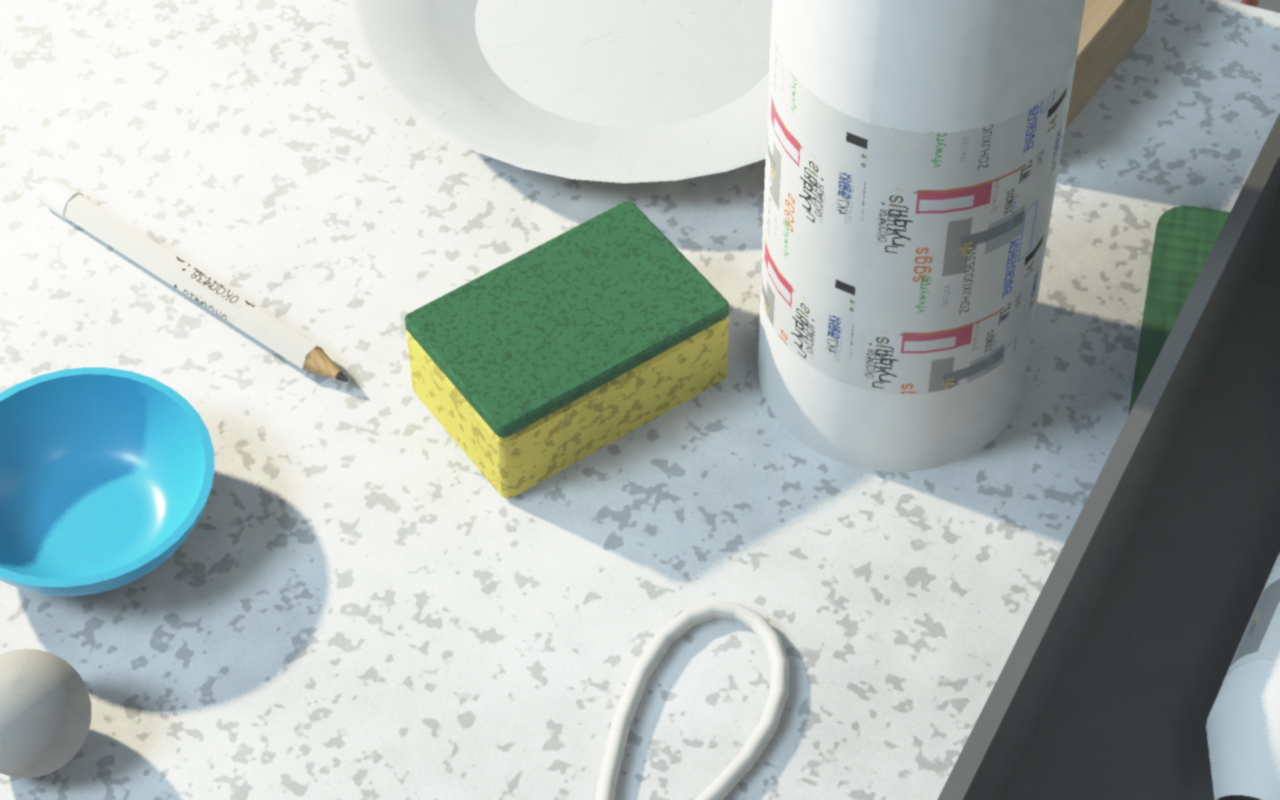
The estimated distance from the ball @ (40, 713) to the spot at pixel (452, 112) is 279 mm.
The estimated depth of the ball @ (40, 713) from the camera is 785 mm.
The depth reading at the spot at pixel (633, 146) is 958 mm.
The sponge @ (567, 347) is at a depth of 864 mm.
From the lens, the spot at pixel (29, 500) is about 870 mm away.
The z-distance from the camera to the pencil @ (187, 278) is 921 mm.
